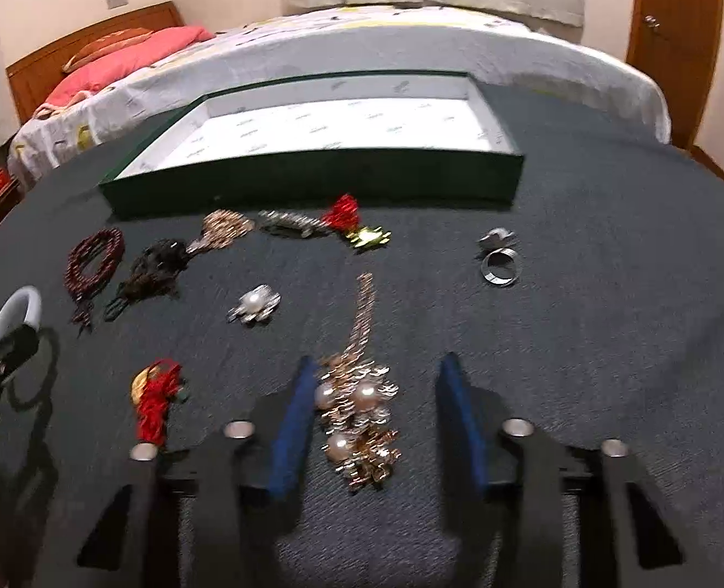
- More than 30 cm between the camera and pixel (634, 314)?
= no
